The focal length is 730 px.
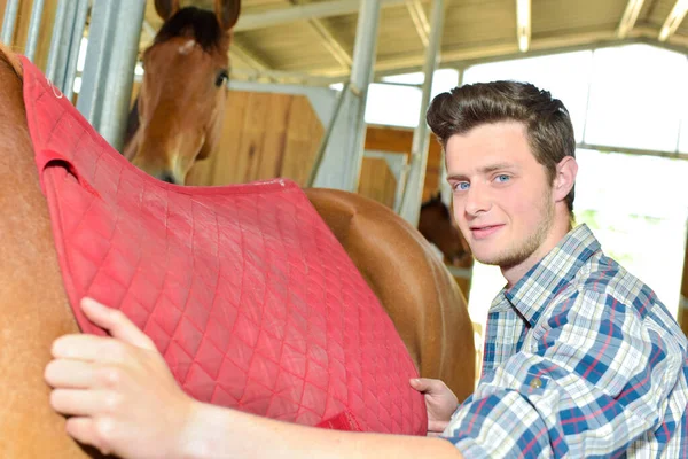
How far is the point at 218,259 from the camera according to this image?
2.89ft

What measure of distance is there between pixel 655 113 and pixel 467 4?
11.1 ft

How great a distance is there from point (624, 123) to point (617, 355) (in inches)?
405

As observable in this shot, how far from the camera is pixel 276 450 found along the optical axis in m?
0.59

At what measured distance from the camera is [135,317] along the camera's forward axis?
67cm

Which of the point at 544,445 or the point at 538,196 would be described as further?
the point at 538,196

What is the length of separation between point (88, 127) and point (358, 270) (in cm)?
70

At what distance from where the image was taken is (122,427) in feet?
1.78

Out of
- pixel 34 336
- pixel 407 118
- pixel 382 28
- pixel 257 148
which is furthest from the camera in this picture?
pixel 407 118

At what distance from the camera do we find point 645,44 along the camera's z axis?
34.0ft

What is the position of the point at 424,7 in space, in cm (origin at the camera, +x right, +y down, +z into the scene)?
(90, -247, 809)

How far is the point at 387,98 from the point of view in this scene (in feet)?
35.7

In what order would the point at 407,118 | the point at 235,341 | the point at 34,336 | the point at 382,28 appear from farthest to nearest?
the point at 407,118 > the point at 382,28 > the point at 235,341 > the point at 34,336

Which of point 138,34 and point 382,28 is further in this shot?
point 382,28

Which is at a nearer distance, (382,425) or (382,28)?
(382,425)

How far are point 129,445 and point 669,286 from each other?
10.3m

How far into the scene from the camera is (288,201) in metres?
1.34

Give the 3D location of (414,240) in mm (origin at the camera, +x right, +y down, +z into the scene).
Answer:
(151, 23, 1559)

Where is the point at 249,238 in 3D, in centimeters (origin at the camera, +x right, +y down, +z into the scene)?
(-13, 1, 104)

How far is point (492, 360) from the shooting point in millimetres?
1249

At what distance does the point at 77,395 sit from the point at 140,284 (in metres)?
0.16

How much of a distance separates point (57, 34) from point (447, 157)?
2.50ft

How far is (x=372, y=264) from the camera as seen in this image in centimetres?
149
